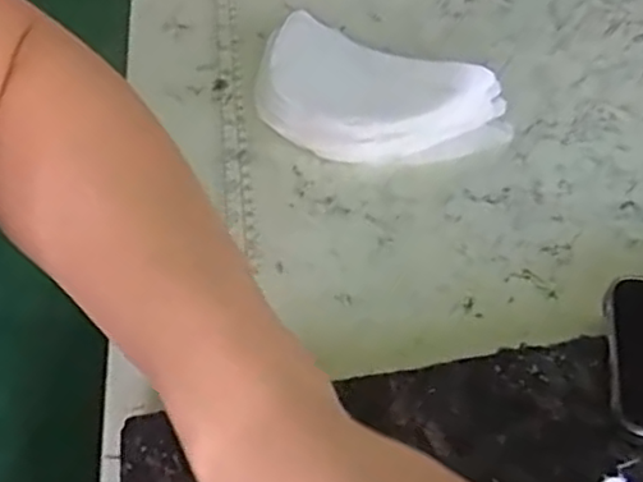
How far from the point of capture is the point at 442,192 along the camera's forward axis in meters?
0.420

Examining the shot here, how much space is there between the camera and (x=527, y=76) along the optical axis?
0.487 meters

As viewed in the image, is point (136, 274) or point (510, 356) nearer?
point (136, 274)

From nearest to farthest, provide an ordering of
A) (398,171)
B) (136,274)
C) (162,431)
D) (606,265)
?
1. (136,274)
2. (162,431)
3. (606,265)
4. (398,171)

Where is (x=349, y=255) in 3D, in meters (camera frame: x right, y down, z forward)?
(0.015, 0.007, 0.397)

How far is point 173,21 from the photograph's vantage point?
0.536 meters

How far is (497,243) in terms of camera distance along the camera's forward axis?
0.393 m

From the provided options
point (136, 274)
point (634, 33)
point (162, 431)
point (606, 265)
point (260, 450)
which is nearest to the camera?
point (260, 450)

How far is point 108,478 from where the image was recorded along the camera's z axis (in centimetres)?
32.3

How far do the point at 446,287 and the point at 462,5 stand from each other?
25.2cm

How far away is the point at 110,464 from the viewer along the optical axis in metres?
0.326

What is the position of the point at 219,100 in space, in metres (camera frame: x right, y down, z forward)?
(-0.064, -0.088, 0.485)

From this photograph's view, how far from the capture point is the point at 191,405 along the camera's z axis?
0.218 m

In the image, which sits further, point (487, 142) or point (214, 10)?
point (214, 10)

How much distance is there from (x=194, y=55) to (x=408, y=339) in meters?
0.264

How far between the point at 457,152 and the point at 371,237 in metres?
0.081

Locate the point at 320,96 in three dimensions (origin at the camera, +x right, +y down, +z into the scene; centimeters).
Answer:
(-0.1, -8.3, 44.4)

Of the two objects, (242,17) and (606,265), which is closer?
(606,265)

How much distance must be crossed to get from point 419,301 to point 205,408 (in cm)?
17.7

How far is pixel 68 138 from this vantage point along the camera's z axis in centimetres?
28.0

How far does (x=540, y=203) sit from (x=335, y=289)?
0.403 ft

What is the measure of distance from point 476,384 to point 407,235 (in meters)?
0.105

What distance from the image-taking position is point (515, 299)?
0.372m
